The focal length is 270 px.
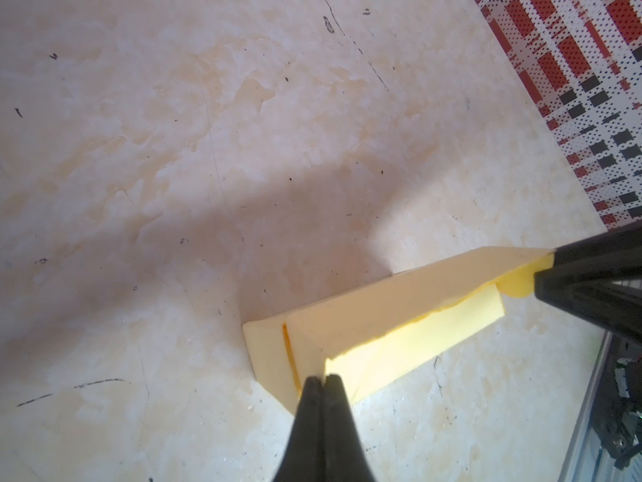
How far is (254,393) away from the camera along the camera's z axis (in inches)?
7.85

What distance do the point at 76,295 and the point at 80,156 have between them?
0.293ft

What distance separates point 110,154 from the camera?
0.195 meters

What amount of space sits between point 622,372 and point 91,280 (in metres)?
0.618

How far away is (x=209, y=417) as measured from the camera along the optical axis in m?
0.185

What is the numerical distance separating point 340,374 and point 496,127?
459 mm

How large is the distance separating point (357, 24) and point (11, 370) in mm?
434

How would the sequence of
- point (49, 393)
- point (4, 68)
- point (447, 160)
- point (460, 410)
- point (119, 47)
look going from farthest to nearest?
point (447, 160) → point (460, 410) → point (119, 47) → point (4, 68) → point (49, 393)

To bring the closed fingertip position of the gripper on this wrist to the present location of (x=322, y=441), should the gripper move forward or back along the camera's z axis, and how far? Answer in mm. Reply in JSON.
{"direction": "back", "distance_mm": 24}

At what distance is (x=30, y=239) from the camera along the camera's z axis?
0.167 m

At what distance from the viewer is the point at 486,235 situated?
0.353 m

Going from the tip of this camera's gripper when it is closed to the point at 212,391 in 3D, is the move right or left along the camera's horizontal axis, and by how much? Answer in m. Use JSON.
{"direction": "left", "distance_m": 0.075}

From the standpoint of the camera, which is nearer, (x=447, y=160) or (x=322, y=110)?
(x=322, y=110)

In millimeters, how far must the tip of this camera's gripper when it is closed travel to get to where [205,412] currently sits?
132

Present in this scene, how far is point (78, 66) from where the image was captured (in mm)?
199

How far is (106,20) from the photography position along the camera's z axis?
0.705ft

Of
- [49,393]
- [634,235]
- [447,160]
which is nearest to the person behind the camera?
[634,235]

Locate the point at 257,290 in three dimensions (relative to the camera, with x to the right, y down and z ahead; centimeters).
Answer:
(-5.0, 3.6, 21.7)

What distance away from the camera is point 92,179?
0.614 ft

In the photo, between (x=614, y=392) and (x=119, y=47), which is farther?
(x=614, y=392)

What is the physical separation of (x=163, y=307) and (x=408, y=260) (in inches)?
8.92

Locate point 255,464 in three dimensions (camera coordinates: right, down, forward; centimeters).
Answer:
(-4.5, 14.4, 18.9)

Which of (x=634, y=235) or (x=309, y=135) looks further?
(x=309, y=135)

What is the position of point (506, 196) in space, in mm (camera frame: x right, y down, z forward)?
(271, -61, 394)

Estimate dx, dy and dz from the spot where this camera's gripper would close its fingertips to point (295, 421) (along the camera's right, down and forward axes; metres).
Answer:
(-0.007, -0.004, -0.021)

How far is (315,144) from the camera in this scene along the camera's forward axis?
27.3 cm

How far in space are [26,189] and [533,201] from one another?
1.888 ft
